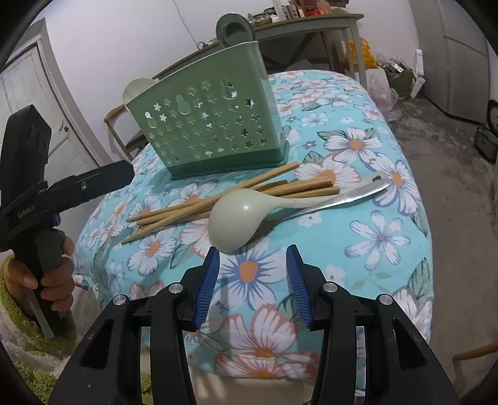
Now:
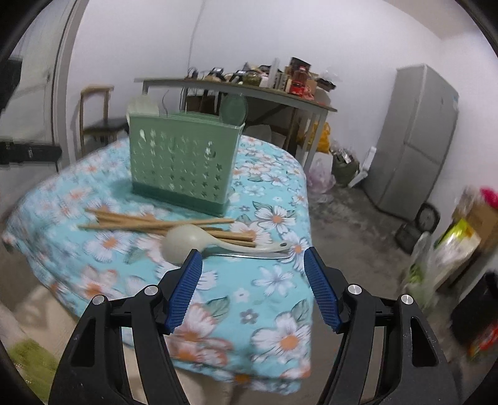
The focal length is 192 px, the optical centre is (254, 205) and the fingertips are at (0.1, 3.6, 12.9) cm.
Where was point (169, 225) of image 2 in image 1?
[214, 201]
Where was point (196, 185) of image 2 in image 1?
[235, 138]
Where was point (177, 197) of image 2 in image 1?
[220, 162]
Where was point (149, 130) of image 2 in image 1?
[152, 106]
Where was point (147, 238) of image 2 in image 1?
[193, 227]
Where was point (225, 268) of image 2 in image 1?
[302, 237]
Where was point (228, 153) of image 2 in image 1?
[251, 79]
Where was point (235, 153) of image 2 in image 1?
[265, 78]
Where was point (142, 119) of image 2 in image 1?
[138, 99]
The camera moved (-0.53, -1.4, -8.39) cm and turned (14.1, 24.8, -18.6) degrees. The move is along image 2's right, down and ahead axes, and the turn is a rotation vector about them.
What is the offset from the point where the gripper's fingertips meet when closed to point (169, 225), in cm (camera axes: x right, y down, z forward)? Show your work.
In image 1: (214, 201)
Lens distortion: too large to triangulate
Estimated depth ~ 24.0 cm
Right of the camera ~ -11.4 cm
Down from the camera ~ 2.8 cm
Offset = (right, down, depth) - fingertips = (-11.4, 2.8, 24.0) - (0.1, 3.6, 12.9) = (-11.5, -0.8, 11.1) cm
Is that point where the fingertips would close? no
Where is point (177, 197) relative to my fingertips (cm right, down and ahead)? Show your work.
In image 1: (220, 162)
Lens distortion: too large to triangulate
Estimated depth ~ 29.5 cm
Right of the camera ~ -12.5 cm
Down from the camera ~ -1.2 cm
Offset = (right, down, depth) - fingertips = (-12.5, -1.2, 29.5) - (0.1, 3.6, 12.9) = (-12.6, -4.8, 16.6) cm
Is that point where the fingertips would close? no
